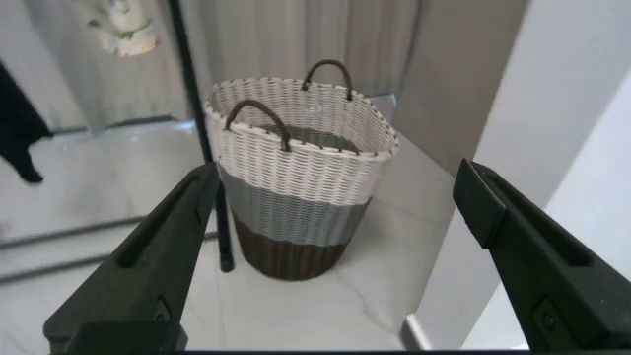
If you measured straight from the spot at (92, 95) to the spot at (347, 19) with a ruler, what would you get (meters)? 1.25 m
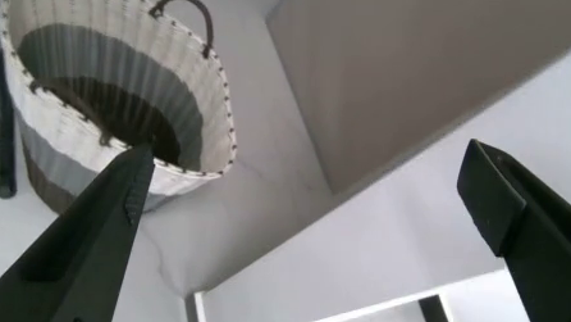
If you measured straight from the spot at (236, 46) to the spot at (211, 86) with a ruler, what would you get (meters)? 0.70 m
